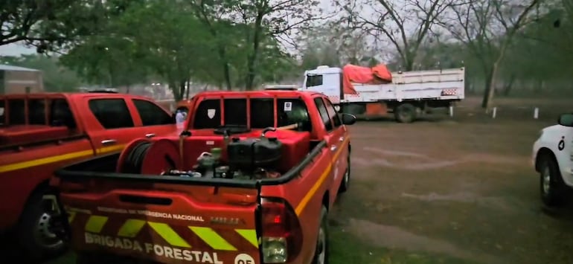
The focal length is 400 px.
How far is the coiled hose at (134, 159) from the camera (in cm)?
319.7
